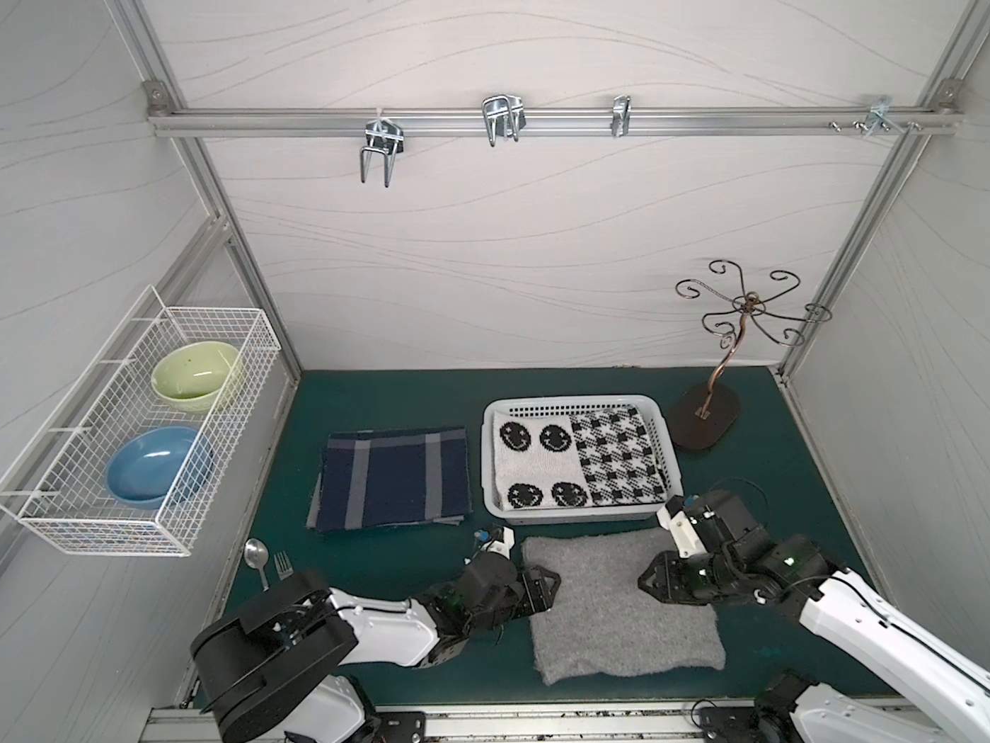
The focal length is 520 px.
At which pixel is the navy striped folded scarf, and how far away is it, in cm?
(366, 478), 101.3 cm
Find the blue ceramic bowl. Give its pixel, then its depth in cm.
(152, 467), 66.9 cm
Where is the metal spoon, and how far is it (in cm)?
(256, 552), 91.9 cm
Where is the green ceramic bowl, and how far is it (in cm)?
(191, 377), 74.6 cm
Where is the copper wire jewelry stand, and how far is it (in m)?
(703, 416), 1.124 m
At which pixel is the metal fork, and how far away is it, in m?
(283, 566), 0.919 m
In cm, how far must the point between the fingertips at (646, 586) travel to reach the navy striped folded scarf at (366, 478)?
56.2
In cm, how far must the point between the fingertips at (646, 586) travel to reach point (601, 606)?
9.9
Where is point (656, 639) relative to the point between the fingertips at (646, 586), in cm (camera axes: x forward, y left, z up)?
3.0, -2.3, -9.3
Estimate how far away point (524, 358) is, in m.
1.240
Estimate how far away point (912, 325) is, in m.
0.883
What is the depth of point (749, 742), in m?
0.744
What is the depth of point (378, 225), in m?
0.979
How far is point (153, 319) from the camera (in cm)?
74.4
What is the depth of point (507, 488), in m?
0.894
